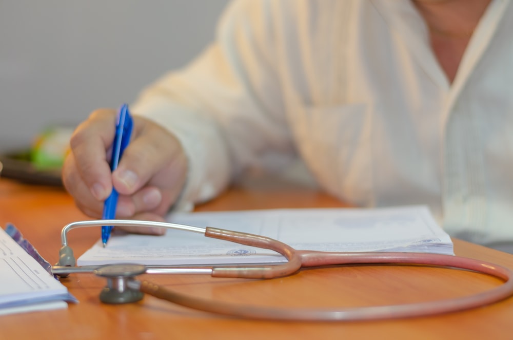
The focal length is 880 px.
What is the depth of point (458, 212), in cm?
90.2
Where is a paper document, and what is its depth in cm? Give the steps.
Location: (280, 229)
Edge pixels: (80, 257), (439, 226)
Apparent size = sqrt((439 - 80)**2 + (257 - 226)**2) = 360 px
Actual size ~ 29.9 cm
Depth = focal length * actual size / apparent size = 880 * 29.9 / 360 = 73.1 cm
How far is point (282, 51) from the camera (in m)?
1.072
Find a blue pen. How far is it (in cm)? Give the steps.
Location: (117, 155)
Edge pixels: (103, 246), (126, 105)
Apparent size = sqrt((126 - 103)**2 + (246 - 105)**2) = 143 px
Actual size ~ 12.7 cm
Depth = focal length * actual size / apparent size = 880 * 12.7 / 143 = 78.2 cm
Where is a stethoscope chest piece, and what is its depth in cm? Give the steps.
Location: (120, 283)
Edge pixels: (105, 303), (133, 264)
Apparent size = sqrt((133 - 105)**2 + (303 - 264)**2) = 48 px
Actual size ~ 3.2 cm
Depth = focal length * actual size / apparent size = 880 * 3.2 / 48 = 58.7 cm
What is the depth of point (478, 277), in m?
0.642
